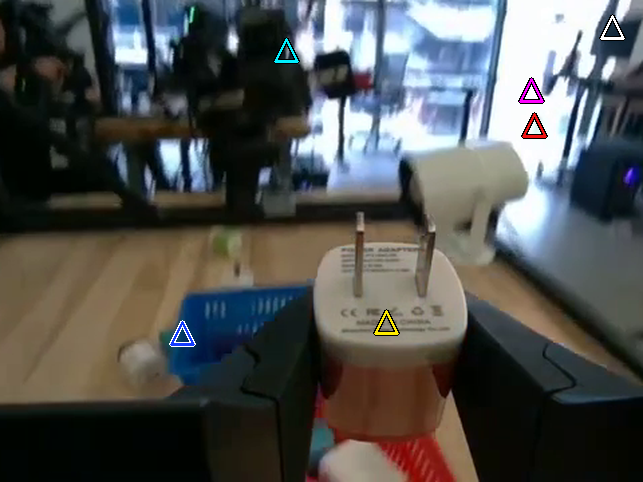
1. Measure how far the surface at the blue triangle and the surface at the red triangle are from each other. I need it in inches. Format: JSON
{"estimate_in": 158.2}
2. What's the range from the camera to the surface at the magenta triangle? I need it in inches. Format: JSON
{"estimate_in": 142.7}
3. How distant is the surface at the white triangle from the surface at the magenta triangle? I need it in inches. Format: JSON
{"estimate_in": 28.4}
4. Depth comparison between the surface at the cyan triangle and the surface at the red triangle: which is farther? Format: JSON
{"estimate": "surface at the red triangle"}
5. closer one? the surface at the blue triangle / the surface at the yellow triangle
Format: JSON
{"estimate": "surface at the yellow triangle"}
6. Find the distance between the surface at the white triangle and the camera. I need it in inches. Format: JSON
{"estimate_in": 120.6}
